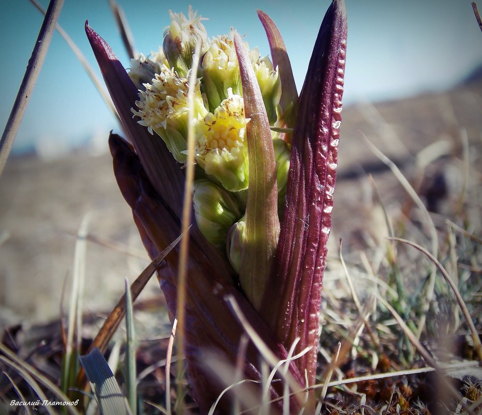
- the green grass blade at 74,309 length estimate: 4.7 centimeters.
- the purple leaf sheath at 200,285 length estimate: 6.0 centimeters.
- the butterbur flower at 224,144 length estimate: 1.8 centimeters.
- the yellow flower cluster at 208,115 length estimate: 4.5 centimeters.
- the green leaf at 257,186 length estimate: 4.9 centimeters.
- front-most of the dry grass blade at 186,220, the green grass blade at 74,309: The dry grass blade.
